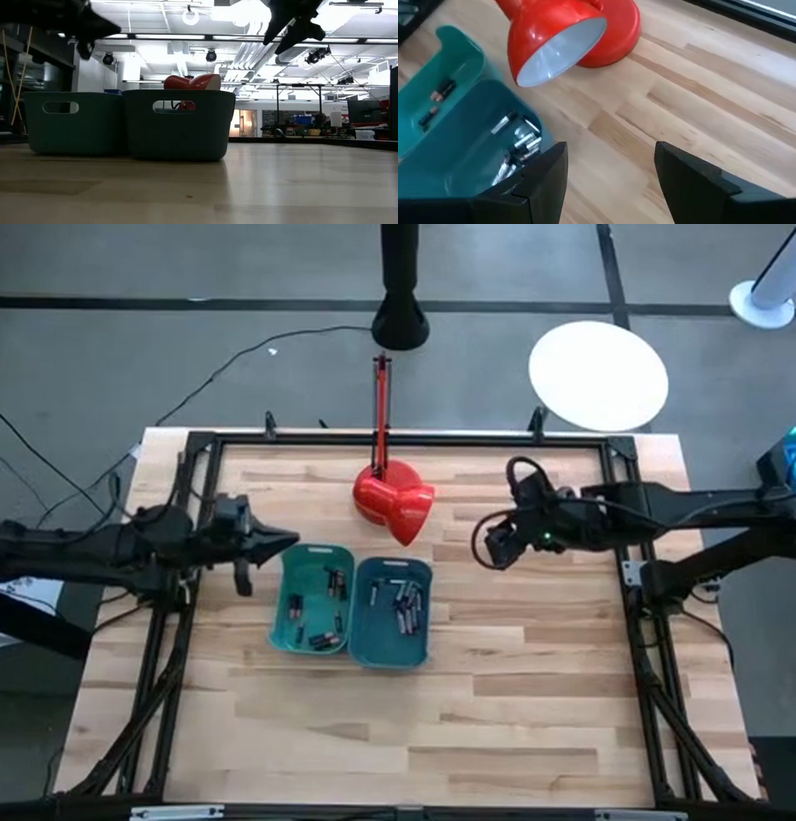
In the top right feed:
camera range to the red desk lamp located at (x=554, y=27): 20.2 centimeters.
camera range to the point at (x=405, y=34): 49.6 centimeters.
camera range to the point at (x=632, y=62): 37.4 centimeters.
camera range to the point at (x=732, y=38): 35.6 centimeters.
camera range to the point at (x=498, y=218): 4.3 centimeters.
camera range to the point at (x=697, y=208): 7.2 centimeters.
